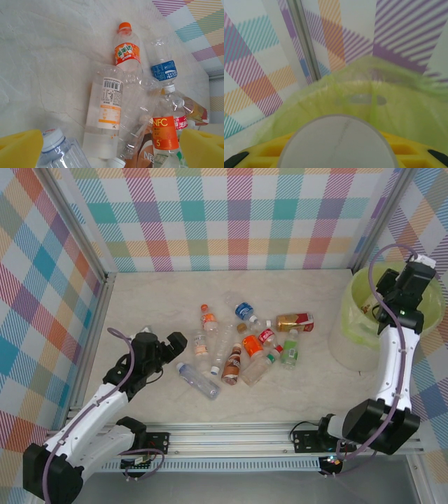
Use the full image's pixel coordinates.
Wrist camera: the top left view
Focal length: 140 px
Side to side, the width of the orange-capped bottle at (126, 52) is about 2.1 inches.
The distance of the orange-capped bottle at (126, 52) from the blue-labelled bottle at (163, 70) is about 5.7 inches.
In the comparison between the blue-labelled bottle at (163, 70) and the orange-capped bottle at (126, 52), the closer to the camera is the orange-capped bottle.
